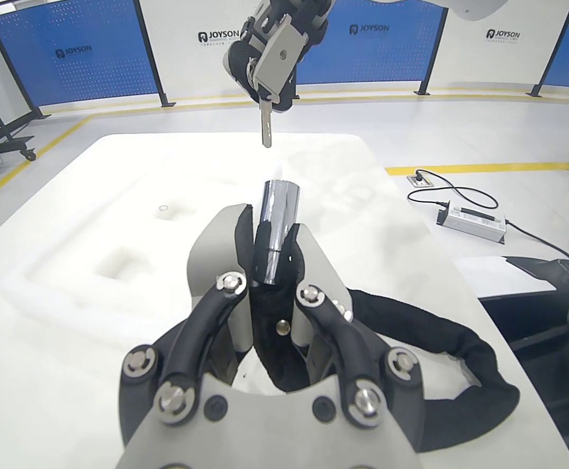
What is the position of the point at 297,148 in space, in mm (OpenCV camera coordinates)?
(27, -179, 524)

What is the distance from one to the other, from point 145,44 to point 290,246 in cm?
331.1

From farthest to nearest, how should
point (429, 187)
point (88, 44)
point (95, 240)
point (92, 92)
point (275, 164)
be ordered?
point (92, 92) → point (88, 44) → point (429, 187) → point (275, 164) → point (95, 240)

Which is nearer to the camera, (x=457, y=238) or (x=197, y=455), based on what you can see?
(x=197, y=455)

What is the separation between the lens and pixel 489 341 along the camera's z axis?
0.759 feet

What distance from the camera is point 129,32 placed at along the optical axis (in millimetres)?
2307

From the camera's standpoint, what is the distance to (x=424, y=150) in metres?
1.875

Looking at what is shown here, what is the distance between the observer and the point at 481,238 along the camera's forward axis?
3.961 ft

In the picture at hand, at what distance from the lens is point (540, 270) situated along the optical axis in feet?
1.944

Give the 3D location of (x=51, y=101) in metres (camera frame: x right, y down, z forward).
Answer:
(-2.747, -1.570, 2.679)

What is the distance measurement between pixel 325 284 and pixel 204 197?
27.1cm

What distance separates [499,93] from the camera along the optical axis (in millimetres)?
2828

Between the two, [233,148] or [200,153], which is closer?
[200,153]

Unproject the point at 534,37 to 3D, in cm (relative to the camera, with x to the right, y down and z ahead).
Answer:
(267.0, -209.6, 246.7)

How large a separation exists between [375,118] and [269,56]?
8.360 feet

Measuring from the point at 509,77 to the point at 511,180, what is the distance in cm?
218.8

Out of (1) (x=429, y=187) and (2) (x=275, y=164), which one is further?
(1) (x=429, y=187)

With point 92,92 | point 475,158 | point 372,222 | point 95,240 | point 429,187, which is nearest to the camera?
point 95,240

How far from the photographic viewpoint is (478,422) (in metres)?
0.171

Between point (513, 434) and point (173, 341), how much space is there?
0.253 meters

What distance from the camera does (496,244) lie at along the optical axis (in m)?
1.182

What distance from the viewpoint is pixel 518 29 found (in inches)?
95.54

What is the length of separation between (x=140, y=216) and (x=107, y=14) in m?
3.224
